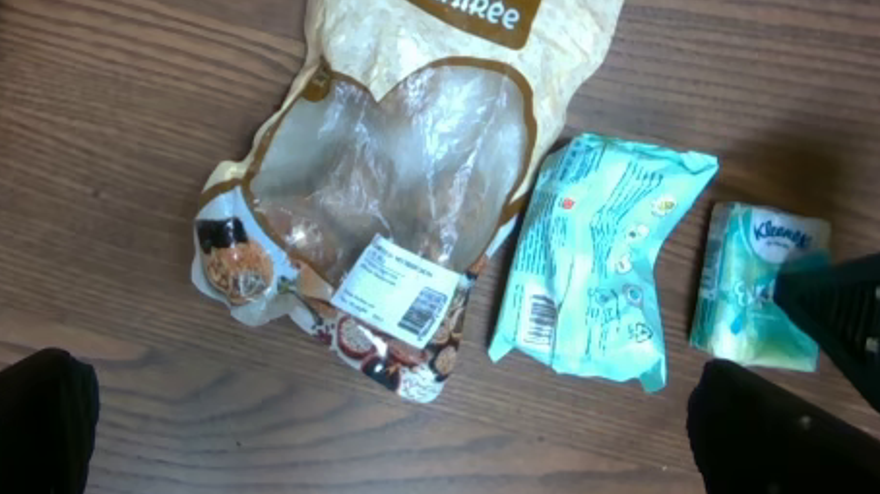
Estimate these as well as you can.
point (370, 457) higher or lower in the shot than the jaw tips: Lower.
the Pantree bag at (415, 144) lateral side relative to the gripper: Right.
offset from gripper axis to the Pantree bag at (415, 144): 0.5 inches to the right; 1.7 inches down.
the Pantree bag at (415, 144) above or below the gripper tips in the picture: Above.
